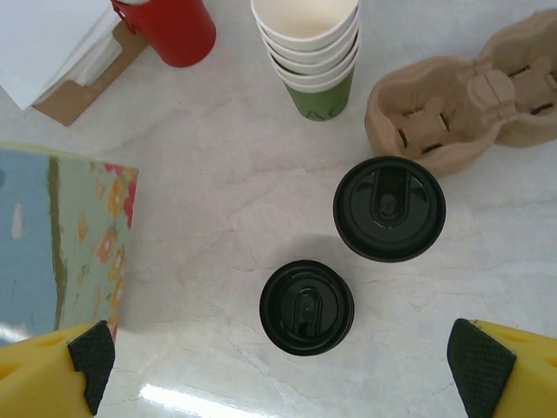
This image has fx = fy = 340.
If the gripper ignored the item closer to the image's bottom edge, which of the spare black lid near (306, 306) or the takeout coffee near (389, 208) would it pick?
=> the takeout coffee
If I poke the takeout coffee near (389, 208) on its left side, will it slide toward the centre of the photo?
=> no
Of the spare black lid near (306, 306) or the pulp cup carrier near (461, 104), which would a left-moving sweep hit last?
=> the spare black lid
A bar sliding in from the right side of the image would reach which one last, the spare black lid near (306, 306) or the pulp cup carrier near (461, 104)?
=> the spare black lid
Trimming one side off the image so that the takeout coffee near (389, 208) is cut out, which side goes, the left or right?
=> right
